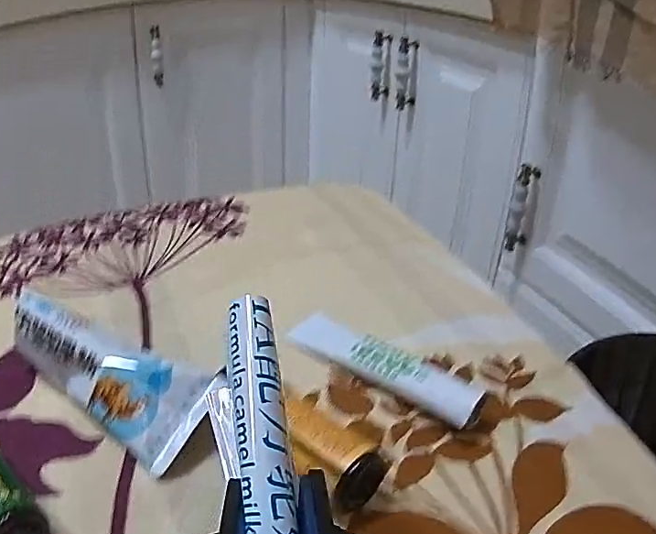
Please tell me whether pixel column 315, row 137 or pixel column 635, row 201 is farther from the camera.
pixel column 315, row 137
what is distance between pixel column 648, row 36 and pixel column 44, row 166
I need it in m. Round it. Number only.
0.98
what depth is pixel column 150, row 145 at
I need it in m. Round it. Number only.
1.04
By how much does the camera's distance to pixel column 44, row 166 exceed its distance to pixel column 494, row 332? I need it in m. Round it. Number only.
0.69
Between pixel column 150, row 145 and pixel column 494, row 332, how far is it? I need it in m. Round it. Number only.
0.93
